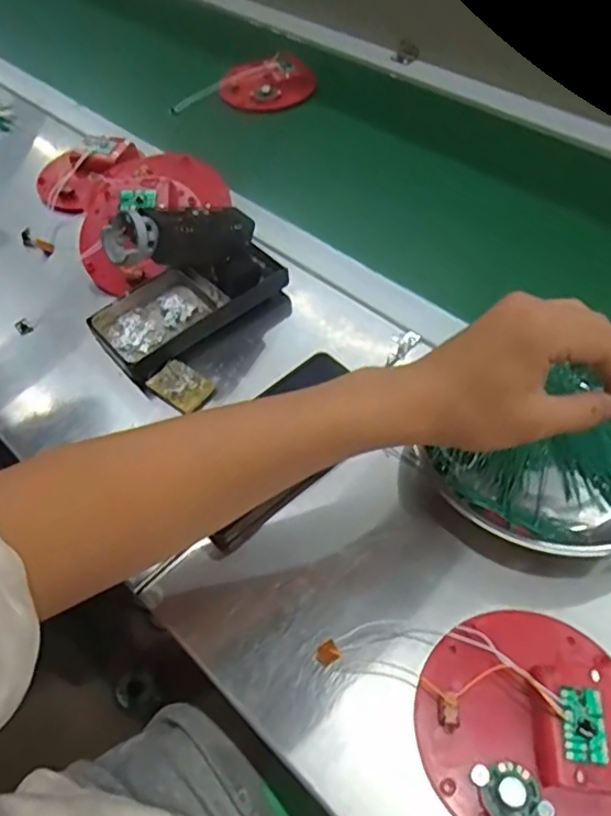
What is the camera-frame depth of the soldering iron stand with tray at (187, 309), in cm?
51.6
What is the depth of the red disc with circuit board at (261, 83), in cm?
80.1
